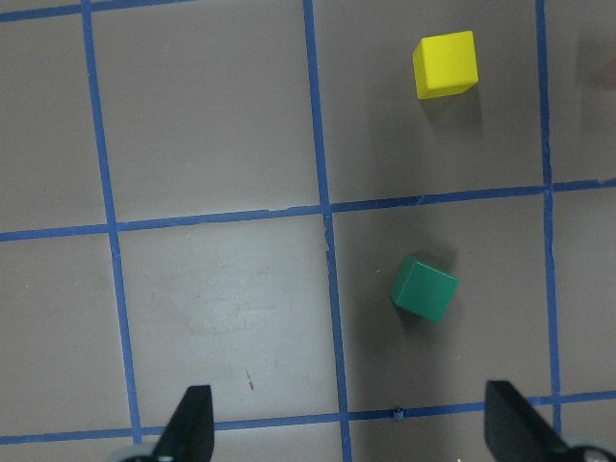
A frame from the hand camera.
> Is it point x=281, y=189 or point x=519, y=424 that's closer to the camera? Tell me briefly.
The nearer to the camera, of point x=281, y=189 and point x=519, y=424, is point x=519, y=424.
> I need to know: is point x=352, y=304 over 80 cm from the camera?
No
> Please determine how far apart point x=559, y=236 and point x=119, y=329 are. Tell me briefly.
From point x=559, y=236 to point x=119, y=329 it is 50.1 cm.
